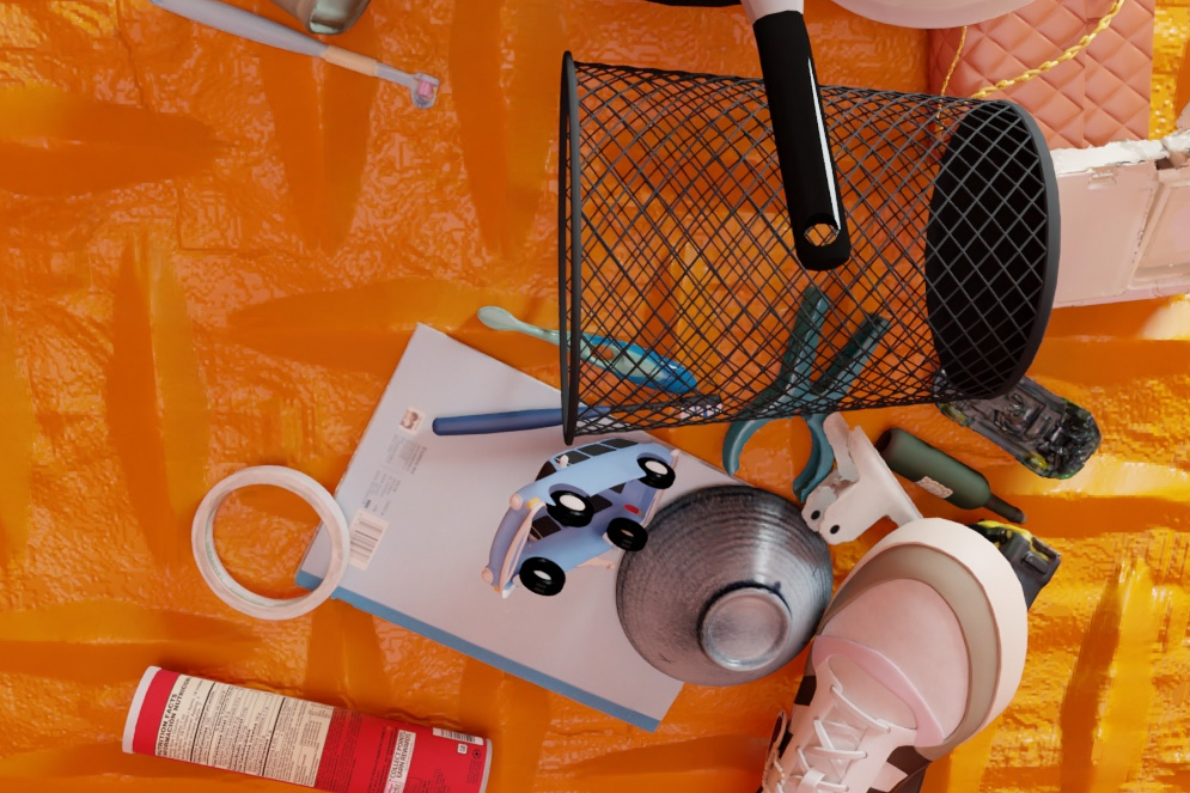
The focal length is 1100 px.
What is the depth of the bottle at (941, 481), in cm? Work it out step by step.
Opposite edges: (877, 440), (1025, 522)
Physical size parallel to the image plane ≈ 10.1 cm
Size in the image = √((1025 - 877)² + (522 - 440)²) = 169 px
Distance from the camera = focal length × physical size / size in the image = 1100 × 10.1 / 169 = 65.7 cm
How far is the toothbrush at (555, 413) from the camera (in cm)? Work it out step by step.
Opposite edges: (431, 426), (722, 406)
Physical size parallel to the image plane ≈ 16.8 cm
Size in the image = √((722 - 431)² + (426 - 406)²) = 292 px
Distance from the camera = focal length × physical size / size in the image = 1100 × 16.8 / 292 = 63.3 cm
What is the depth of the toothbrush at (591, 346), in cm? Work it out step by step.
Opposite edges: (485, 306), (695, 386)
Physical size parallel to the image plane ≈ 13.0 cm
Size in the image = √((695 - 485)² + (386 - 306)²) = 225 px
Distance from the camera = focal length × physical size / size in the image = 1100 × 13.0 / 225 = 63.6 cm
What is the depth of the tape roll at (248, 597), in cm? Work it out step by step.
Opposite edges: (191, 542), (350, 542)
Physical size parallel to the image plane ≈ 9.4 cm
Size in the image = 350 - 191 = 159 px
Distance from the camera = focal length × physical size / size in the image = 1100 × 9.4 / 159 = 65.0 cm
